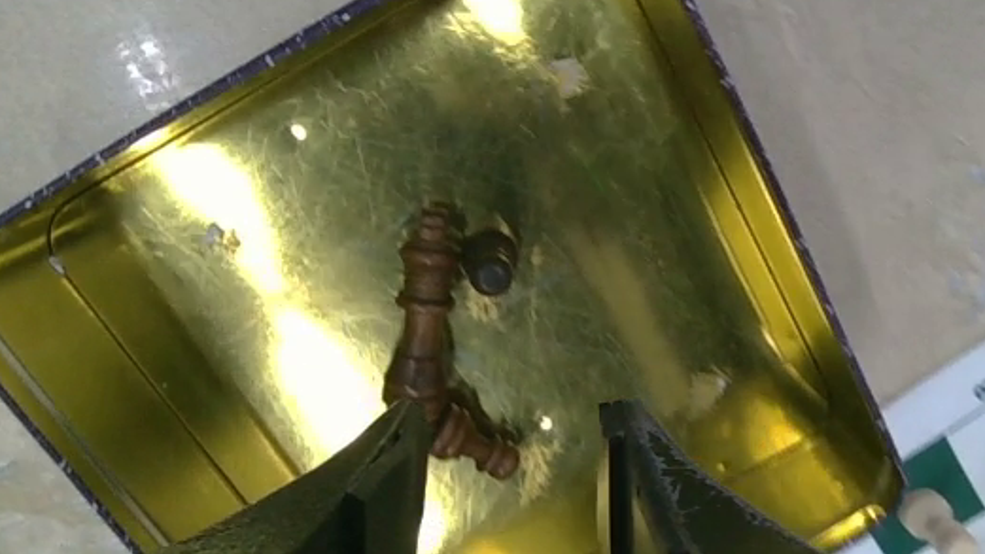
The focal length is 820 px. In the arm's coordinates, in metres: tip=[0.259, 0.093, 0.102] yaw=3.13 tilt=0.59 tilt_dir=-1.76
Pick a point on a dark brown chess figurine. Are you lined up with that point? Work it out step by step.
Dark brown chess figurine: at (422, 379)
Where the gripper would land: (500, 295)
Error right in the image ≈ -0.022 m
Error up in the image ≈ -0.019 m
Image right, in the arm's axes = (cos(yaw), sin(yaw)) = (cos(3.13), sin(3.13)) = (-1.000, 0.012)
Image up, in the arm's axes = (-sin(yaw), cos(yaw)) = (-0.012, -1.000)
Move = error right × image right + error up × image up = -0.022 × (-1.000, 0.012) + (-0.019) × (-0.012, -1.000) = (0.022, 0.019) m
Target = tip + move = (0.259, 0.093) + (0.022, 0.019) = (0.281, 0.112) m
Length of the move = √(0.022² + 0.019²) = 0.029 m
Lined up (within 0.02 m)? 0.029 ≥ 0.02, so no
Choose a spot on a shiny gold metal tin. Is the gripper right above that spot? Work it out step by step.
Shiny gold metal tin: at (167, 307)
Where the gripper would land: (500, 295)
Error right in the image ≈ -0.092 m
Error up in the image ≈ -0.002 m
Image right, in the arm's axes = (cos(yaw), sin(yaw)) = (cos(3.13), sin(3.13)) = (-1.000, 0.012)
Image up, in the arm's axes = (-sin(yaw), cos(yaw)) = (-0.012, -1.000)
Move = error right × image right + error up × image up = -0.092 × (-1.000, 0.012) + (-0.002) × (-0.012, -1.000) = (0.092, 0.001) m
Target = tip + move = (0.259, 0.093) + (0.092, 0.001) = (0.351, 0.094) m
Length of the move = √(0.092² + 0.001²) = 0.092 m
Lined up (within 0.02 m)? 0.092 ≥ 0.02, so no
